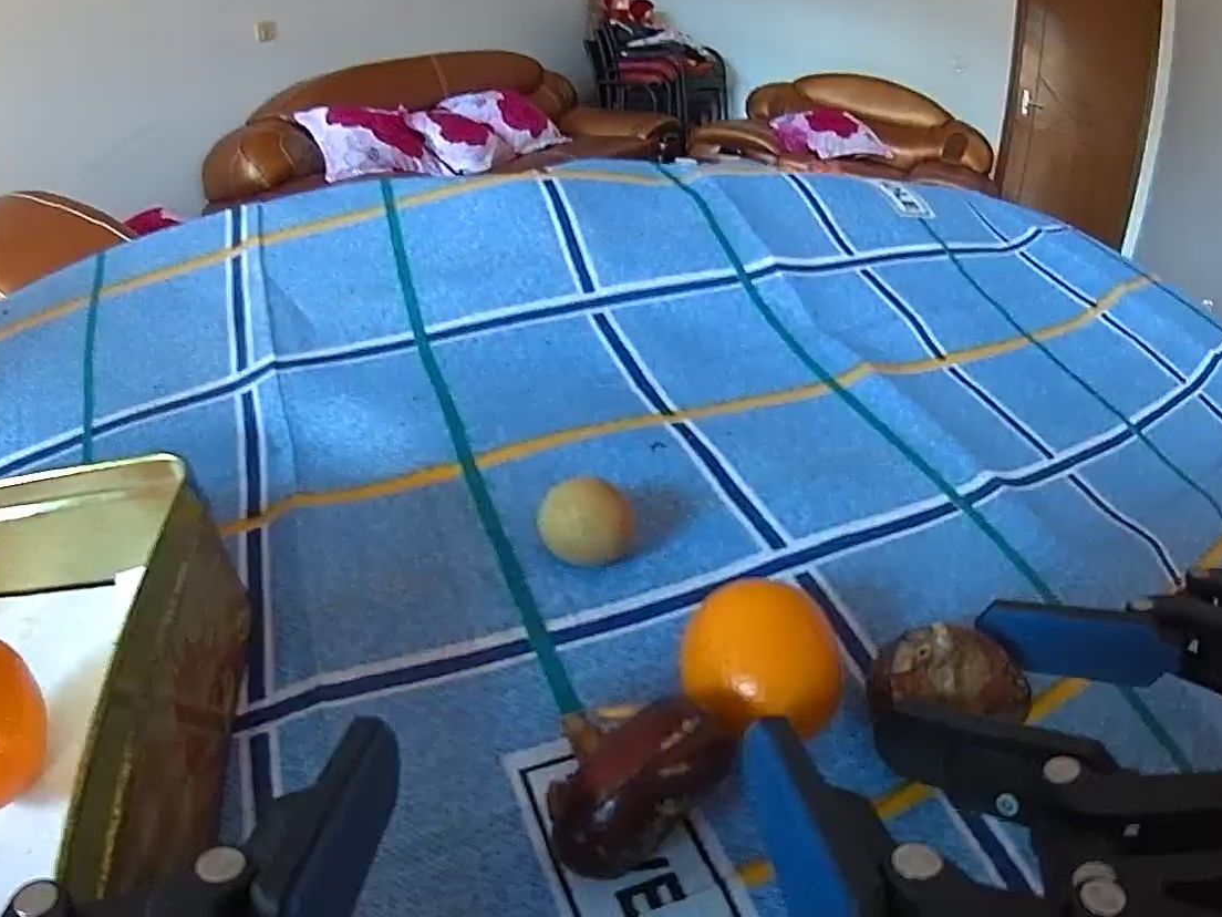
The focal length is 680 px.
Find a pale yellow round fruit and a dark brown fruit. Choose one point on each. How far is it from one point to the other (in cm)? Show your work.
Pale yellow round fruit: pixel (586, 522), depth ≈ 18.7 cm
Dark brown fruit: pixel (641, 787), depth ≈ 11.3 cm
Offset in the image plane ≈ 5.1 cm
Depth offset = 18.7 - 11.3 = 7.4 cm
Distance = √(offset in the image plane² + depth offset²) = √(5.1² + 7.4²) = 9.0 cm
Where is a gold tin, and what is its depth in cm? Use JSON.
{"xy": [176, 677], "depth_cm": 12.9}
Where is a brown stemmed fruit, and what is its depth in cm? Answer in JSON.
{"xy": [951, 673], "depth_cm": 13.3}
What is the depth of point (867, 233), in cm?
32.8
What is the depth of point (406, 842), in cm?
13.4
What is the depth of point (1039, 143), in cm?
263.5
